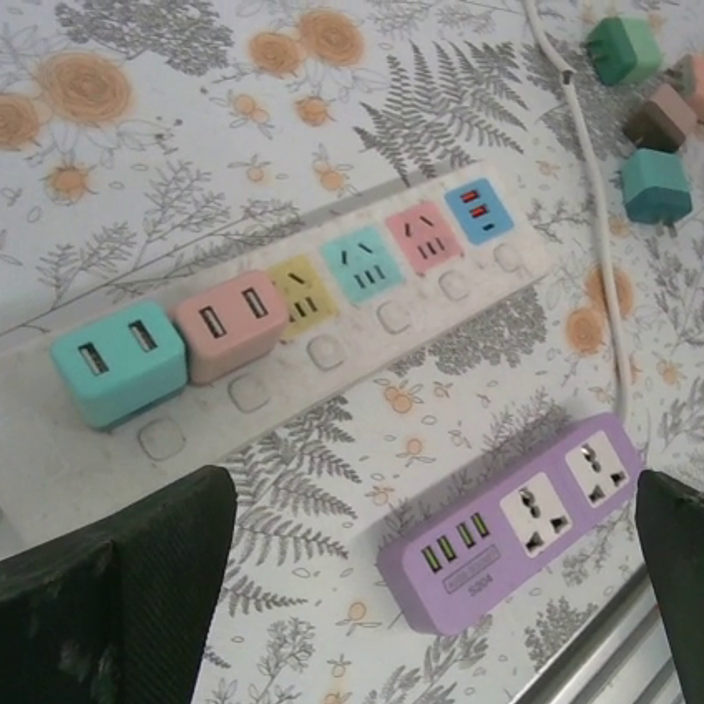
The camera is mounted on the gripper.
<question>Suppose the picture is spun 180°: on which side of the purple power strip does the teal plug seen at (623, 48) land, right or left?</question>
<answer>Left</answer>
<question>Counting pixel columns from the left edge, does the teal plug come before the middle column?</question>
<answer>No</answer>
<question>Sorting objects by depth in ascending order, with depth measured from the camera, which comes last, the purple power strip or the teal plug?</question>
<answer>The teal plug</answer>
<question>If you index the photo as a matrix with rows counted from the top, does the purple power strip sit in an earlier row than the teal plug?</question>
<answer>No</answer>
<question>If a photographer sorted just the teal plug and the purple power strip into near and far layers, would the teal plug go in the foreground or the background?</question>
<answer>The background</answer>
